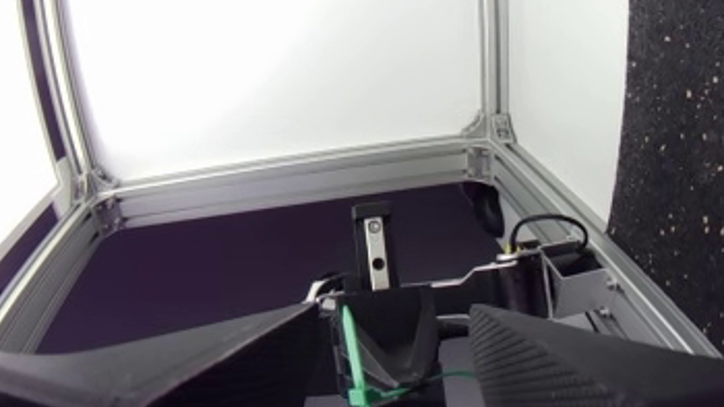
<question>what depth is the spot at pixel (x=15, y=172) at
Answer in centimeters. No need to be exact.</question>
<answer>59 centimeters</answer>
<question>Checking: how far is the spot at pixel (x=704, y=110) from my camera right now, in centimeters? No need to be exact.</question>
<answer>30 centimeters</answer>
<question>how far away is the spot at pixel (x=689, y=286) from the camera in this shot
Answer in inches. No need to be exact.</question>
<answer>13 inches</answer>
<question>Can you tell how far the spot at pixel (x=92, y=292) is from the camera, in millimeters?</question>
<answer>2000 millimeters</answer>
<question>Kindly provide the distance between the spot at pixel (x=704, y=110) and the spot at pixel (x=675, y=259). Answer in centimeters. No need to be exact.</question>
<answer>14 centimeters</answer>
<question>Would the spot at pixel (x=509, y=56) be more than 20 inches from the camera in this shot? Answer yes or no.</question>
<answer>Yes</answer>
